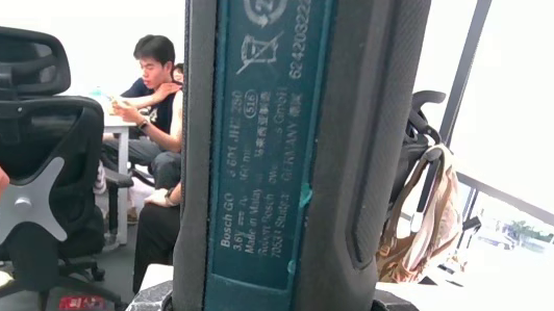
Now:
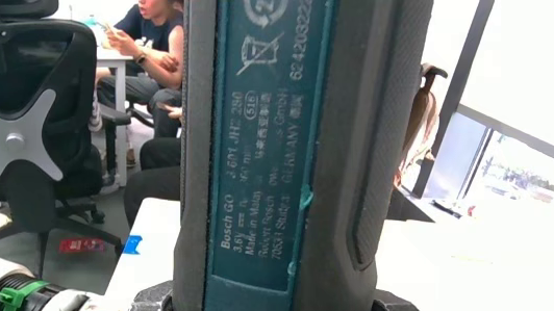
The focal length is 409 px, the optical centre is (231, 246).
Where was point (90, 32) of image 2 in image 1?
[98, 106]
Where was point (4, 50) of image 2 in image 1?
[19, 123]
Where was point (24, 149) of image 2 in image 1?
[31, 212]
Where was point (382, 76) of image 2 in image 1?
on the gripper
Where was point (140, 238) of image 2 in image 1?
hidden
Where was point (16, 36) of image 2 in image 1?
[30, 112]
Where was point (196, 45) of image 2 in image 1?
on the gripper
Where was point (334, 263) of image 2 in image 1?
on the gripper
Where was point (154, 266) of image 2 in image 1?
out of view
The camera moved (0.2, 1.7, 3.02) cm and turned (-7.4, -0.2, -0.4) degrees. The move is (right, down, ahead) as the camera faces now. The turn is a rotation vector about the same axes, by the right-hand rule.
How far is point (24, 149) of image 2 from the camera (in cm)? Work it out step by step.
In image 1: (31, 212)
Lens distortion: small
With the camera's turn undone = (31, 212) rotated by (7.4, 0.2, 0.4) degrees = (29, 157)
Disparity in y = 157 − 149 = 8 px, too small to triangulate
Depth ≈ 119.6 cm
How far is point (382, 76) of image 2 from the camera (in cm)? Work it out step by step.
In image 1: it moves with the camera, so can't triangulate
Depth ≈ 5.7 cm
